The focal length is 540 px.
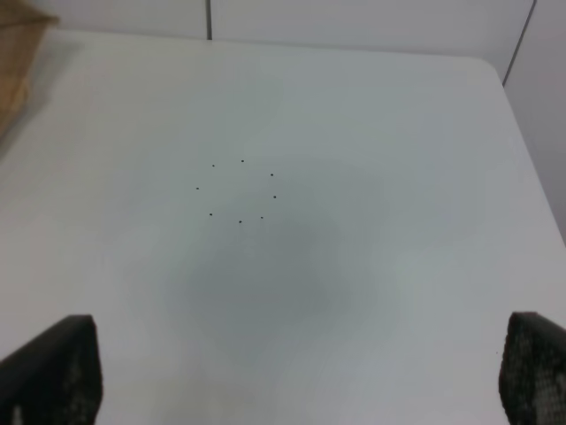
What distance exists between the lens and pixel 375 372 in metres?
0.411

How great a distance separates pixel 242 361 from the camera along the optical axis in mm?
411

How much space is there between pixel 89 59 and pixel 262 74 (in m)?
0.213

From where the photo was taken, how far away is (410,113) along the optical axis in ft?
2.075

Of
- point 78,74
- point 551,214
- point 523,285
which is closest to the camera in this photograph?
point 523,285

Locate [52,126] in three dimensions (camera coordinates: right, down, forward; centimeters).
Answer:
(-24.9, -9.3, 58.2)

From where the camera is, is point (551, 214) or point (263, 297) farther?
point (551, 214)

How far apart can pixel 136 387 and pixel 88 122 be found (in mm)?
316

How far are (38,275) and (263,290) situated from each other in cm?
18.8

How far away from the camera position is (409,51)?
745mm

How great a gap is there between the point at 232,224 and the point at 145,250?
0.266 feet

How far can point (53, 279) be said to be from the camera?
45.3 cm

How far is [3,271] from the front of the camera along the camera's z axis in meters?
0.455

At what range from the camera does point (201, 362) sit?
1.342 ft

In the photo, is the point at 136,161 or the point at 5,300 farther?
the point at 136,161

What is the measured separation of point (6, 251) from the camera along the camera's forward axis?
469 millimetres

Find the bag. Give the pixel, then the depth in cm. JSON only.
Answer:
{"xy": [13, 62], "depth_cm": 59.4}

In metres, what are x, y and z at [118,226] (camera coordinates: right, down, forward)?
(-0.152, 0.012, 0.494)
